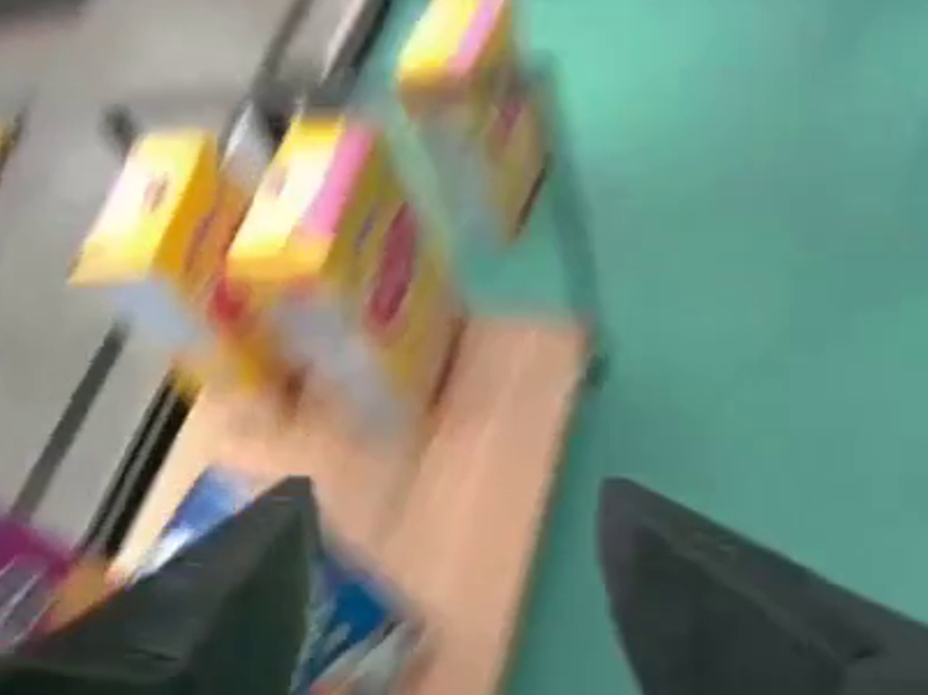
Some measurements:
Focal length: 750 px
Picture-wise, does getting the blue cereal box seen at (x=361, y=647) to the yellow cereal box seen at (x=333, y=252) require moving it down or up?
Up.
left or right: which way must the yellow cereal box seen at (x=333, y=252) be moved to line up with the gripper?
Right.
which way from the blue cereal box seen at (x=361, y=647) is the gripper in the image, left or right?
Right.
